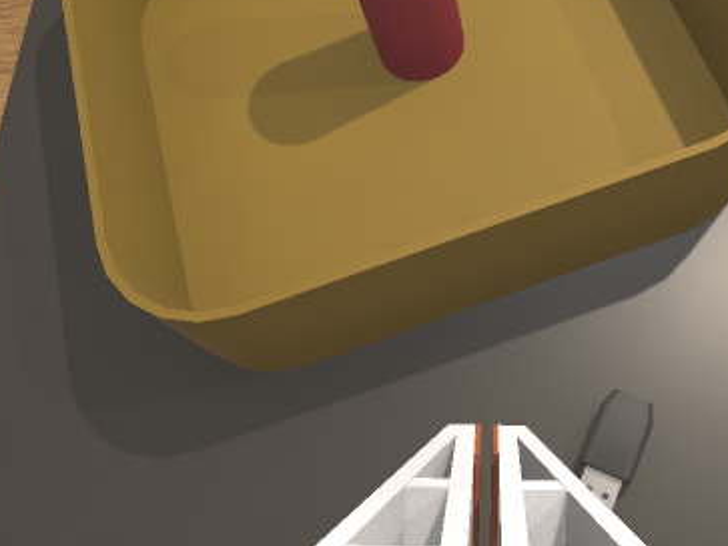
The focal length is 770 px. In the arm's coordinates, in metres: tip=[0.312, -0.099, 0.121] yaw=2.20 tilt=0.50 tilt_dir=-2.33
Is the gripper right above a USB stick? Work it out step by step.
USB stick: pixel (616, 444)
Where the gripper would land: (520, 513)
Error right in the image ≈ 0.031 m
Error up in the image ≈ 0.020 m
Image right, in the arm's axes = (cos(yaw), sin(yaw)) = (cos(2.20), sin(2.20)) = (-0.589, 0.808)
Image up, in the arm's axes = (-sin(yaw), cos(yaw)) = (-0.808, -0.589)
Move = error right · image right + error up · image up = 0.031 · (-0.589, 0.808) + 0.020 · (-0.808, -0.589) = (-0.034, 0.013) m
New position = tip + move = (0.312, -0.099) + (-0.034, 0.013) = (0.278, -0.086) m
Distance to move = √((-0.034)² + 0.013²) = 0.036 m
Lined up (within 0.02 m)? 0.036 ≥ 0.02, so no
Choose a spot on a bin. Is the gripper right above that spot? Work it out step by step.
Bin: pixel (353, 157)
Where the gripper would land: (520, 513)
Error right in the image ≈ -0.064 m
Error up in the image ≈ 0.128 m
Image right, in the arm's axes = (cos(yaw), sin(yaw)) = (cos(2.20), sin(2.20)) = (-0.589, 0.808)
Image up, in the arm's axes = (-sin(yaw), cos(yaw)) = (-0.808, -0.589)
Move = error right · image right + error up · image up = -0.064 · (-0.589, 0.808) + 0.128 · (-0.808, -0.589) = (-0.066, -0.127) m
New position = tip + move = (0.312, -0.099) + (-0.066, -0.127) = (0.246, -0.226) m
Distance to move = √((-0.066)² + (-0.127)²) = 0.143 m
Lined up (within 0.02 m)? 0.143 ≥ 0.02, so no
